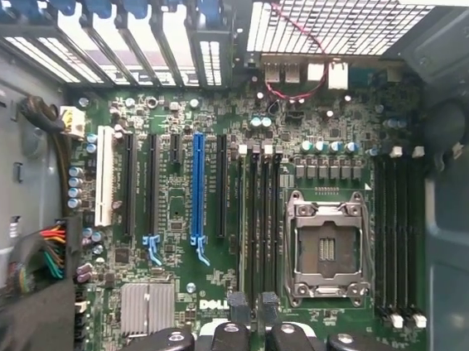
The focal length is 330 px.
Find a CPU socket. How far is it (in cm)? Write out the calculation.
Position in the image: (326, 246)
Opposite edges: (327, 202), (327, 296)
Apparent size = 296 − 202 = 94 px
Real size ≈ 8.4 cm
Depth = focal length × real size ÷ apparent size = 330 × 8.4 ÷ 94 = 29.5 cm
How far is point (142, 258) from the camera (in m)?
0.289
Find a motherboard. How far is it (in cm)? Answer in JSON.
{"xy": [179, 99], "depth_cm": 29.9}
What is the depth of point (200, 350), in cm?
8.8
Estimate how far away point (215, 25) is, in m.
0.191
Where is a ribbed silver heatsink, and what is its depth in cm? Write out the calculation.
Position in the image: (147, 307)
Opposite edges: (121, 309), (174, 309)
Apparent size = 174 − 121 = 53 px
Real size ≈ 4.5 cm
Depth = focal length × real size ÷ apparent size = 330 × 4.5 ÷ 53 = 28.0 cm
